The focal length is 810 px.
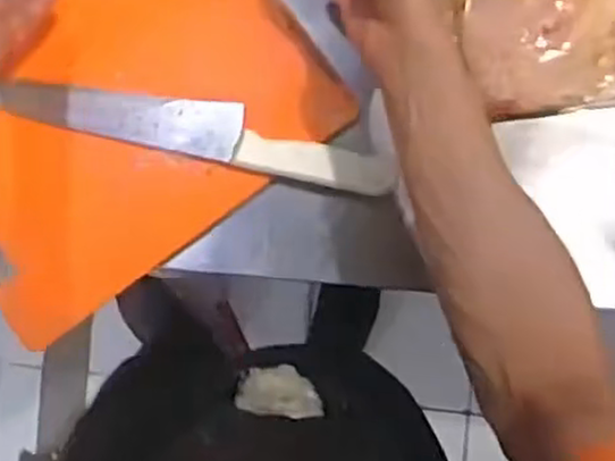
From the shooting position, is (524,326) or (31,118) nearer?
(524,326)

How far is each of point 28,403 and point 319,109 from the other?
1175 millimetres

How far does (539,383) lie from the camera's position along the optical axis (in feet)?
1.563

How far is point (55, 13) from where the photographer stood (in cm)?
66.7

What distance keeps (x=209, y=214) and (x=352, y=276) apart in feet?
0.431

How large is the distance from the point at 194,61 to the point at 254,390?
27.5cm

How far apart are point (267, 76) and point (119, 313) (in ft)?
3.254

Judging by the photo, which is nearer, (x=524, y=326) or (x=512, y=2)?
(x=524, y=326)

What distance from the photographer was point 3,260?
0.687 metres

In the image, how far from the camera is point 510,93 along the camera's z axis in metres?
0.646

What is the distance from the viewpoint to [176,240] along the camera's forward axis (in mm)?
688

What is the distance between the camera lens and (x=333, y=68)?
2.212 ft

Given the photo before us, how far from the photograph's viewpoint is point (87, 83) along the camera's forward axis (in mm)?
674

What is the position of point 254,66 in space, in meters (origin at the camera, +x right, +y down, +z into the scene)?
(-0.044, -0.135, 0.668)

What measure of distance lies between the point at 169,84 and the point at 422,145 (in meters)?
0.249

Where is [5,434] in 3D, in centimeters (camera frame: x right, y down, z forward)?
(-60.8, 41.0, 160.0)

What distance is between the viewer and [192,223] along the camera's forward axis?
686 mm

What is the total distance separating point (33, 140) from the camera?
0.677 metres

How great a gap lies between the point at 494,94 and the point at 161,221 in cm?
29.0

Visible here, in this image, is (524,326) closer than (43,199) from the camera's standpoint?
Yes

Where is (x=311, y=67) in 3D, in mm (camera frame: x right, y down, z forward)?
(3, -135, 672)
